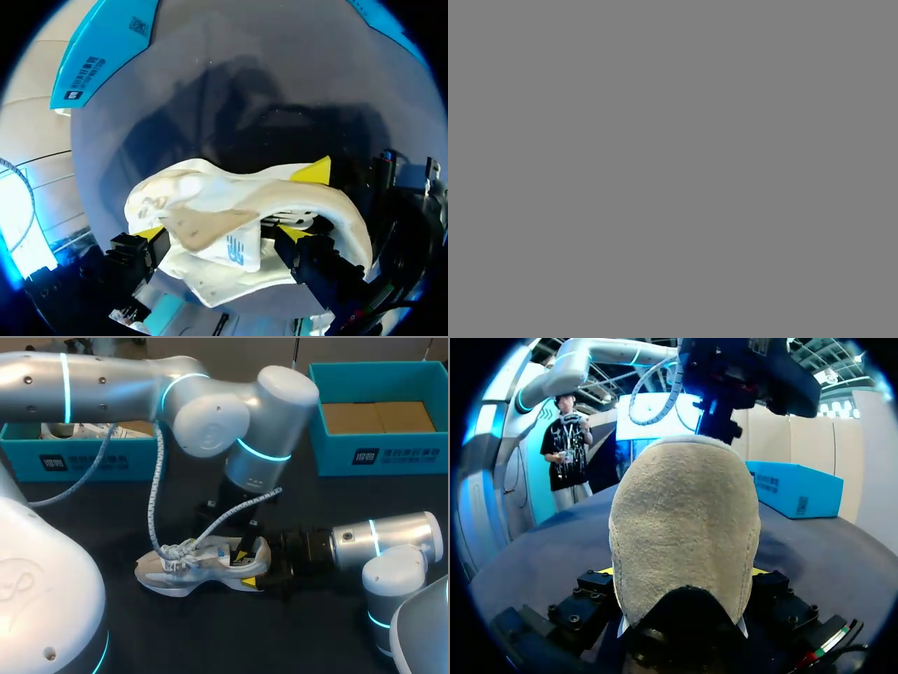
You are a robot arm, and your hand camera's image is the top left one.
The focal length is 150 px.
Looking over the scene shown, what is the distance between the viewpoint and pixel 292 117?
0.14m

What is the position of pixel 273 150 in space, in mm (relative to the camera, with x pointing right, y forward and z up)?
(56, 158, 23)

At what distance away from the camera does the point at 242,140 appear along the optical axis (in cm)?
16.6

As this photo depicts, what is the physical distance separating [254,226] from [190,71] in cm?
19.9

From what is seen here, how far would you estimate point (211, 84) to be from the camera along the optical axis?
0.16 meters

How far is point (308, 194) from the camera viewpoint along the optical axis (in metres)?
0.08

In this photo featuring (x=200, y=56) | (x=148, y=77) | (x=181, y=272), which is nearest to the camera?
(x=181, y=272)

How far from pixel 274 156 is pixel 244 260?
11.3 centimetres

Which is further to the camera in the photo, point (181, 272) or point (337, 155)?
point (337, 155)

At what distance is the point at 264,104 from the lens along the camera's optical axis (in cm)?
14.9

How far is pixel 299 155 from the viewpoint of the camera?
149 millimetres

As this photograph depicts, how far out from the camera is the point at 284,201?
8.3cm

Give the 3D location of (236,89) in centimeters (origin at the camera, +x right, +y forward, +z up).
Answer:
(1.6, 15.4, 9.6)

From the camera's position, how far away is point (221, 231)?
0.08 meters

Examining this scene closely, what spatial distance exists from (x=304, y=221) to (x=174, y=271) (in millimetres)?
132

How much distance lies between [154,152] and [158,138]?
24mm

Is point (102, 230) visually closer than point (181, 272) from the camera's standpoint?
No

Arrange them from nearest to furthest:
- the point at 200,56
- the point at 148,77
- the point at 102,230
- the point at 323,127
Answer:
the point at 323,127
the point at 200,56
the point at 148,77
the point at 102,230

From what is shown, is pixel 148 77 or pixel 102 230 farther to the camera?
pixel 102 230

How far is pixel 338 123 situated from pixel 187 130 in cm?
18.8

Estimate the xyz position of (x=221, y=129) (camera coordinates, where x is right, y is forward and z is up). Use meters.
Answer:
(-0.001, 0.171, 0.049)

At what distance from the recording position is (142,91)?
19.6 centimetres

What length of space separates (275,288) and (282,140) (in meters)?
0.26
